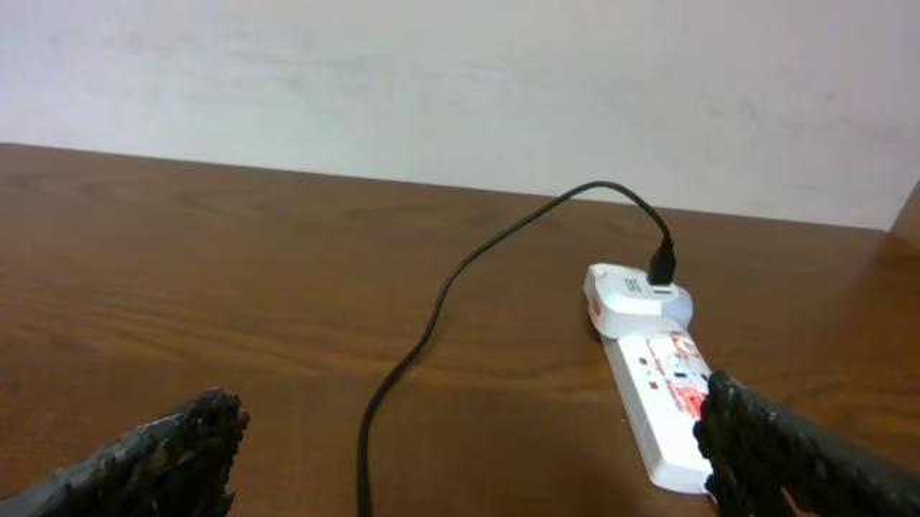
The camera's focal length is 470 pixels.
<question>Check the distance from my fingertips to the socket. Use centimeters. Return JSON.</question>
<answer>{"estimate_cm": 25.0}</answer>
